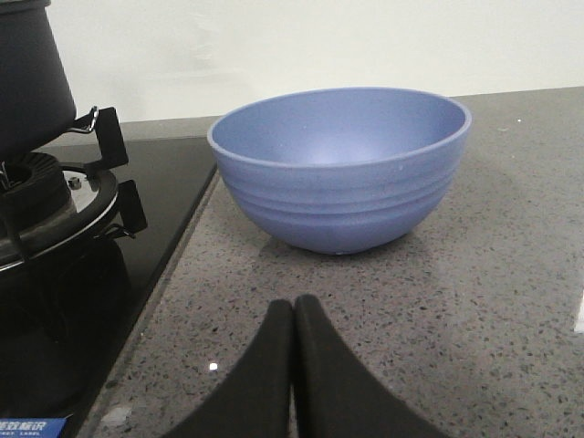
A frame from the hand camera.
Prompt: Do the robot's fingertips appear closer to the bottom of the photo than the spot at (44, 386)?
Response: no

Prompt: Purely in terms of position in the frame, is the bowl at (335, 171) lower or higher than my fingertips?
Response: higher

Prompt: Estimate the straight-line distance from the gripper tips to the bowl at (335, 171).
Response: 9.5 centimetres

